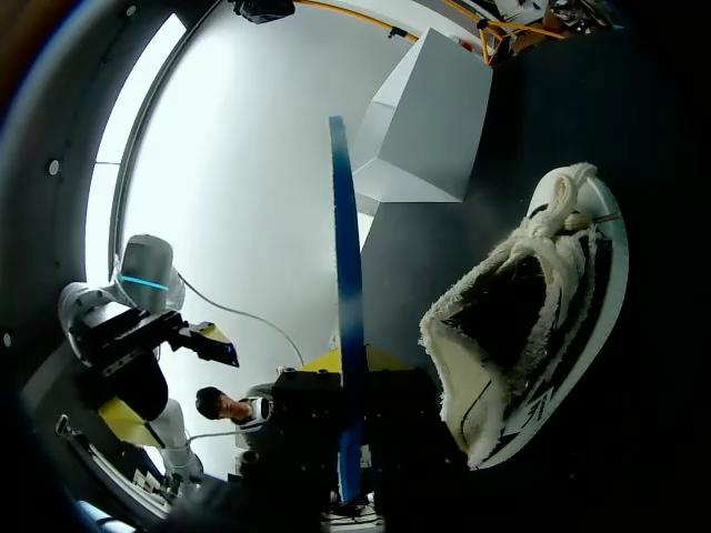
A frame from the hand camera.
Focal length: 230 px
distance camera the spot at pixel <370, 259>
About 61 cm from the camera.
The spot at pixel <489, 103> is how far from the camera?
About 27 cm.
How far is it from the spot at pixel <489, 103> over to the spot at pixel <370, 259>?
The distance is about 46 cm.
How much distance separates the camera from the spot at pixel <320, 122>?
131 cm from the camera.
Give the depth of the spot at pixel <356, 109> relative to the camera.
132 cm.
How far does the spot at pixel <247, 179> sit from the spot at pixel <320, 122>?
Roughly 61 cm in a straight line.
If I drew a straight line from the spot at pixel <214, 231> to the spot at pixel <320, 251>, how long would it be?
They're about 77 cm apart.
